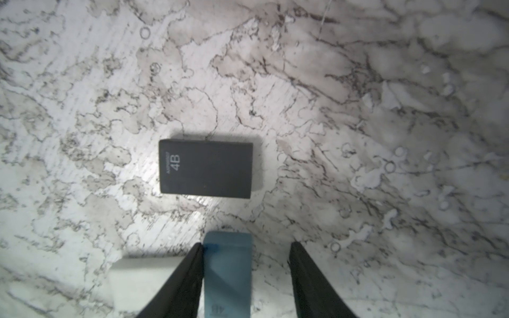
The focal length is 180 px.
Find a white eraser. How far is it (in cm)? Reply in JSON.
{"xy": [143, 278], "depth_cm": 9.9}
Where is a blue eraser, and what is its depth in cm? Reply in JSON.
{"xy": [228, 269], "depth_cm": 8.8}
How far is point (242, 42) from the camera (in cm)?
8.8
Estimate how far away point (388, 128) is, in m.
0.089
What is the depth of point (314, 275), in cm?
7.1
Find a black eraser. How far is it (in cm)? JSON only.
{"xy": [206, 168], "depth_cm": 8.9}
